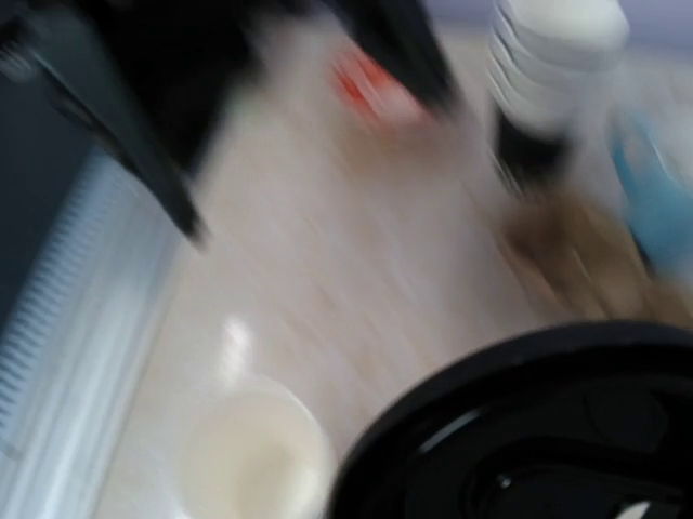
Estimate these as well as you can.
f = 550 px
Operator: Let me know the depth of pixel [94, 273]. Roughly is fine.
Robot: 49 centimetres
Operator: Can you measure pixel [610, 141] to pixel [233, 198]? Roughly is fine.
Robot: 39 centimetres
Operator: distance from camera to pixel [213, 266]? Roughly is fine.
Robot: 49 centimetres
Operator: depth from camera for pixel [610, 141]
Roughly is fine.
Robot: 54 centimetres
Operator: How far are pixel [213, 266] and pixel [468, 252] from each other? Roughly is fine.
Robot: 22 centimetres
Operator: What's the depth to pixel [234, 287]? Roughly is fine.
Robot: 47 centimetres
